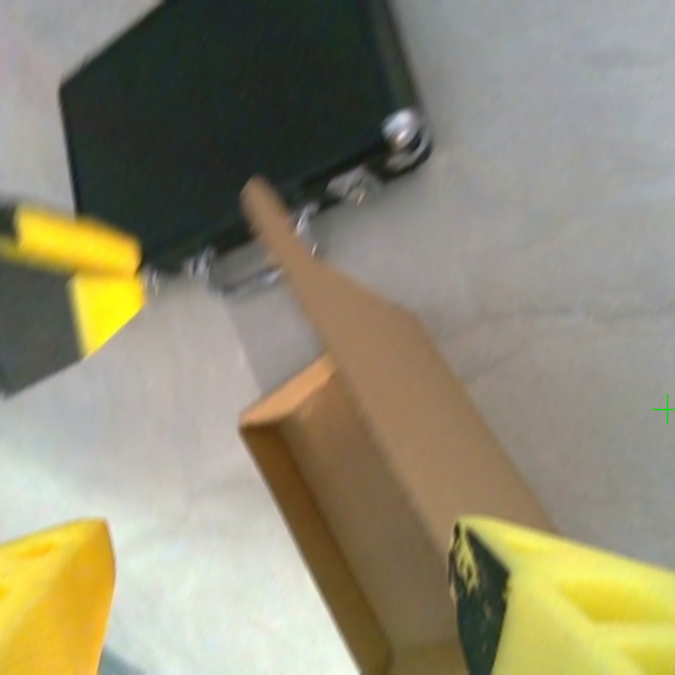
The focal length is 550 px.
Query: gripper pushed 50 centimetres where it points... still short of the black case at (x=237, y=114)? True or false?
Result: False
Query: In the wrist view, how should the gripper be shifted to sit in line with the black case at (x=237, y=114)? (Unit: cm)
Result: 2.7 left and 4.3 up
